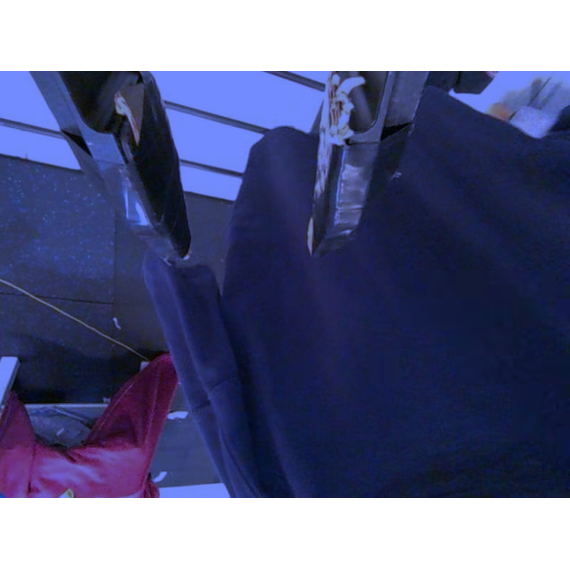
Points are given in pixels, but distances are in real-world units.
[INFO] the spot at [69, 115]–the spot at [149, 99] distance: 0.7 in.
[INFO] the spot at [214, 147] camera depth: 31.7 in.
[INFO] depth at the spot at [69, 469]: 36.7 in.
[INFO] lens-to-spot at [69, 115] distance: 2.4 in.
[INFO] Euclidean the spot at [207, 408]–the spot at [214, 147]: 26.5 in.
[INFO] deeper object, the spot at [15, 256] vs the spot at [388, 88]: The spot at [15, 256].
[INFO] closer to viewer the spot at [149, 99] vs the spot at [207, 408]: The spot at [149, 99].
